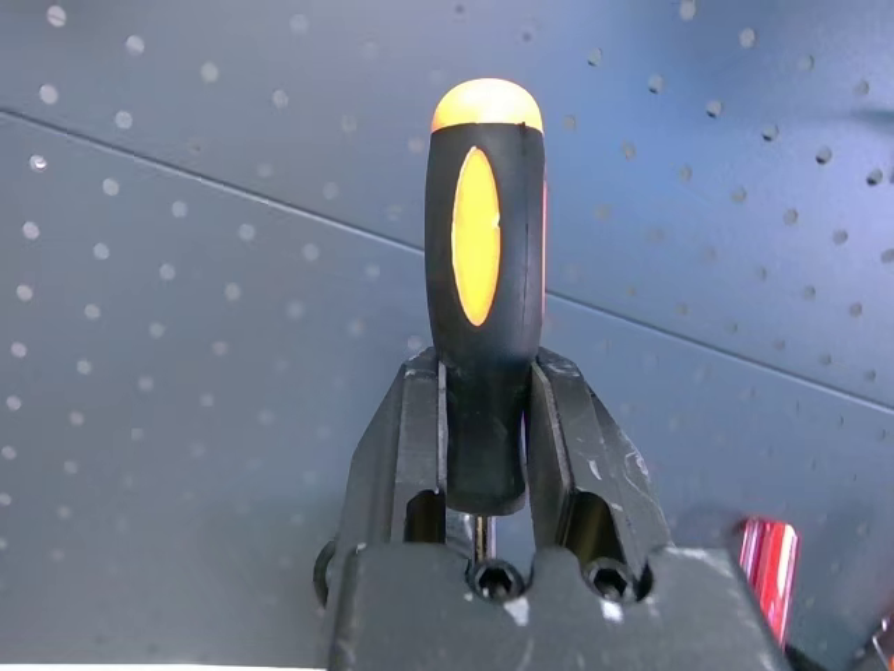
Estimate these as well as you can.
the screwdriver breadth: 2 centimeters
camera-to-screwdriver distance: 11 centimeters
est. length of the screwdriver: 9 centimeters
